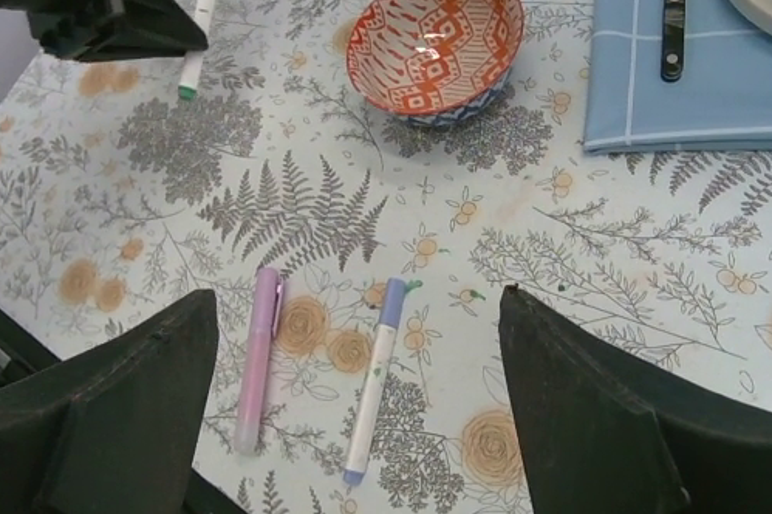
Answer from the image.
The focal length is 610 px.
Is the pink pen positioned to the left or right of the gripper in this frame? -> left
What is the Euclidean distance from the gripper fingertips to the small red patterned bowl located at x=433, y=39 (centimetres)? Digits only. -> 33.1
What distance is the pink pen from the camera at (centimetres)? Digits only. -> 38.6
